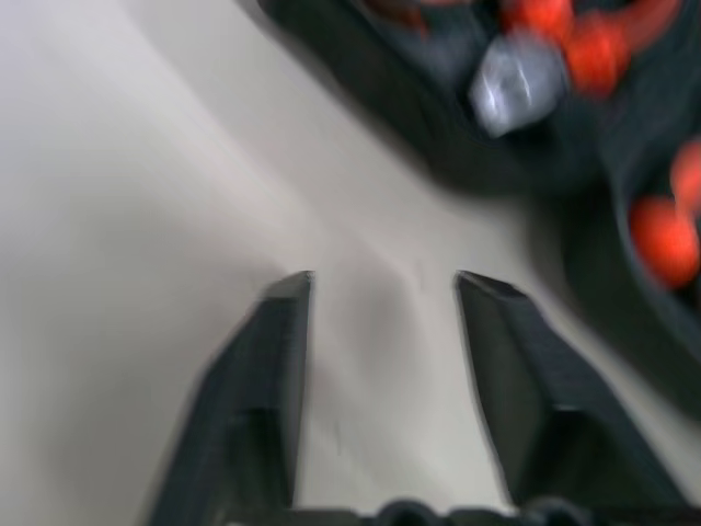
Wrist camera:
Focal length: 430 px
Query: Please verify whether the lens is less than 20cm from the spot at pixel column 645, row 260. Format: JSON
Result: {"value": true}
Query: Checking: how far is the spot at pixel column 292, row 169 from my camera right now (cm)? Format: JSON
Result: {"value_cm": 13.1}
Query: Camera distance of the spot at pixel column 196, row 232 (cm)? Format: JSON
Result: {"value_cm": 11.3}
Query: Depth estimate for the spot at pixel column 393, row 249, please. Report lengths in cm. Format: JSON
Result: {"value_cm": 12.9}
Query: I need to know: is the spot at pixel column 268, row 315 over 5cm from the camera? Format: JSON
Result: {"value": true}
